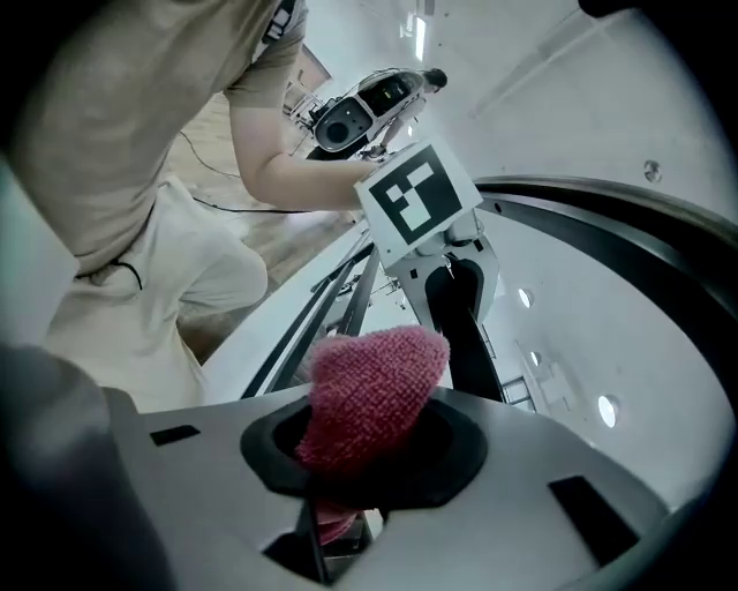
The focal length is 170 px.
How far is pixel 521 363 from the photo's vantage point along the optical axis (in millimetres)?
5606

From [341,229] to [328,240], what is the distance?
0.469 meters

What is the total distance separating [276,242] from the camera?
1.077 metres

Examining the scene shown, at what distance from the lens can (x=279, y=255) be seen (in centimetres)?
105.2

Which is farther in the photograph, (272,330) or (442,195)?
(272,330)

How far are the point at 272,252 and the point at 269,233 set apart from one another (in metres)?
0.163

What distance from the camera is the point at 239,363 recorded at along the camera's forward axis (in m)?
0.520

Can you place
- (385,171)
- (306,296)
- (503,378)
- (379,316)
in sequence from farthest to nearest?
(503,378) > (379,316) > (306,296) > (385,171)

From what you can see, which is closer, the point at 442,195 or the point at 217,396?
the point at 442,195

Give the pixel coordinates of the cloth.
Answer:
(369,398)

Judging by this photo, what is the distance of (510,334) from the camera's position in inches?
233.30

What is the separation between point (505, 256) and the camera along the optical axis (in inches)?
170.91

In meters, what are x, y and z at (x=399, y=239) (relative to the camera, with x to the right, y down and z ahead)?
(0.028, -0.043, 0.137)

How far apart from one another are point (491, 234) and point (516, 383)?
20.092 feet

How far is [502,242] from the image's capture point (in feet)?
13.642

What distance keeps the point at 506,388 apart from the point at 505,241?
19.598 ft

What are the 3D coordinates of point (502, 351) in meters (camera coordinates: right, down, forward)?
(6.209, 2.659, 6.501)

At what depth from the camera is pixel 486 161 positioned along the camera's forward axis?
3.181 metres
